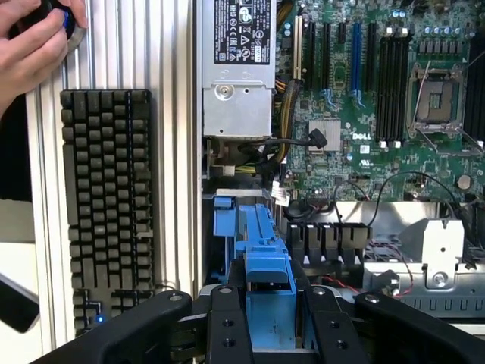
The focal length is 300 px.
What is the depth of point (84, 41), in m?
0.430
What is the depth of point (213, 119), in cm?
27.6
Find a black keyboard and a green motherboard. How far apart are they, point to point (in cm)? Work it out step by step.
Black keyboard: at (107, 123), depth ~ 40.8 cm
Green motherboard: at (392, 98), depth ~ 41.5 cm
Difference across the image ~ 39.9 cm
Depth difference = 41.5 - 40.8 = 0.7 cm
Straight-line distance = sqrt(difference across the image**2 + depth difference**2) = sqrt(39.9**2 + 0.7**2) = 39.9 cm
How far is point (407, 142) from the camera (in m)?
0.426
